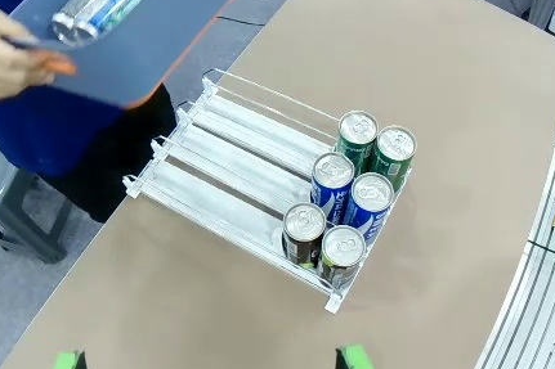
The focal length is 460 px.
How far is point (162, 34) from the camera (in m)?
0.488
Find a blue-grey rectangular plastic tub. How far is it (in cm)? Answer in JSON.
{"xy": [124, 64], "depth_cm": 47.4}
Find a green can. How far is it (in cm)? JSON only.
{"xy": [395, 145], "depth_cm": 55.2}
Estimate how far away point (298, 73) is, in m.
0.793
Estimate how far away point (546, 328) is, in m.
0.663
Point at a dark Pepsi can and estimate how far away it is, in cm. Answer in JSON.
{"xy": [372, 193], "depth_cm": 53.3}
